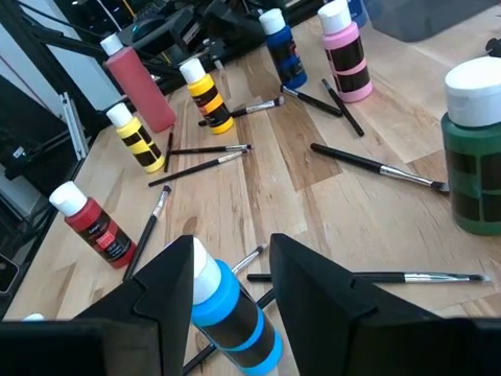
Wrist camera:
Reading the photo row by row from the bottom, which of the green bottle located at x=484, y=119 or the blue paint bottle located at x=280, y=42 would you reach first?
the green bottle
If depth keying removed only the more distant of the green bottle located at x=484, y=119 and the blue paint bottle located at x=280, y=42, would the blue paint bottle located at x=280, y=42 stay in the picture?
no
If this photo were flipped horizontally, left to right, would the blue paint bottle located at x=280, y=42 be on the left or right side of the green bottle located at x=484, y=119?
right
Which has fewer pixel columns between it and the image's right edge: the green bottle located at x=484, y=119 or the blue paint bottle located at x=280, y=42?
the green bottle
